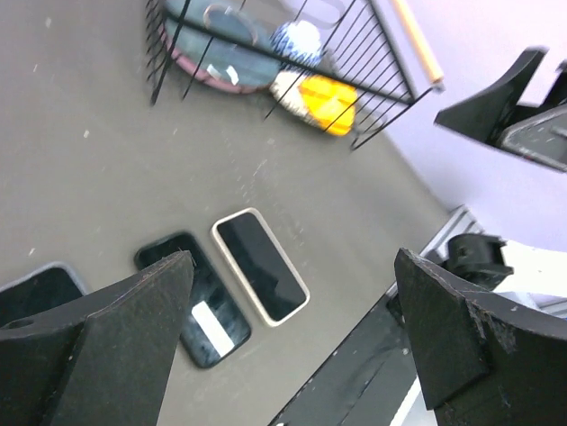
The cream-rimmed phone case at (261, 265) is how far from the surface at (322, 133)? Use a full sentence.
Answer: The real-world distance between the surface at (322, 133) and the cream-rimmed phone case at (261, 265) is approximately 32.5 cm.
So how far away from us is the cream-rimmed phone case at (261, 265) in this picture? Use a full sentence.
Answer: The picture puts the cream-rimmed phone case at (261, 265) at a depth of 45.7 cm.
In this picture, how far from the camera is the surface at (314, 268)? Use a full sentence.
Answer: The surface at (314, 268) has a depth from the camera of 51.3 cm.
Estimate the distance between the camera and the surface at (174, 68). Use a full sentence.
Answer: The distance between the camera and the surface at (174, 68) comes out to 55.5 cm.
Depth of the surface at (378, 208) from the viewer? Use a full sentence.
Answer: The camera is separated from the surface at (378, 208) by 65.5 cm.
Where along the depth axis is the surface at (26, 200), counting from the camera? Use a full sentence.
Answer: The range from the camera to the surface at (26, 200) is 36.4 cm.
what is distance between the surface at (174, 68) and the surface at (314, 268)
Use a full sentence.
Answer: The actual distance between the surface at (174, 68) and the surface at (314, 268) is close to 38.0 cm.
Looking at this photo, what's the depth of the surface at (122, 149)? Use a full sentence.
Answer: The camera is separated from the surface at (122, 149) by 44.7 cm.
